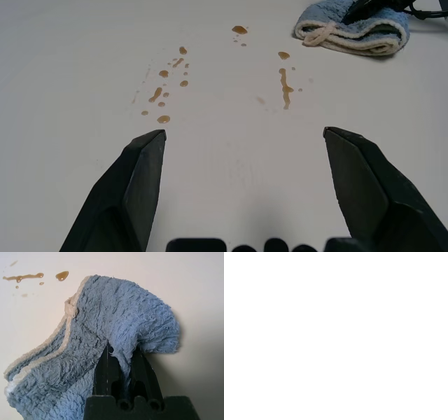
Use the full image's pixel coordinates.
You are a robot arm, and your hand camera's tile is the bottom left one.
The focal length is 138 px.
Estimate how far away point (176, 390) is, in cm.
10.3
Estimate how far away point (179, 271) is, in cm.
12.8
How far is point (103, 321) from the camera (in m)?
0.117
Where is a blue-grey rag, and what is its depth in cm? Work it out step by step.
Location: (130, 315)
Edges: (8, 403), (156, 296)
Size in the image = sqrt((156 - 8)^2 + (403 - 296)^2) = 183 px
Physical size: about 14.2 cm
Depth = focal length * physical size / size in the image = 138 * 14.2 / 183 = 10.7 cm
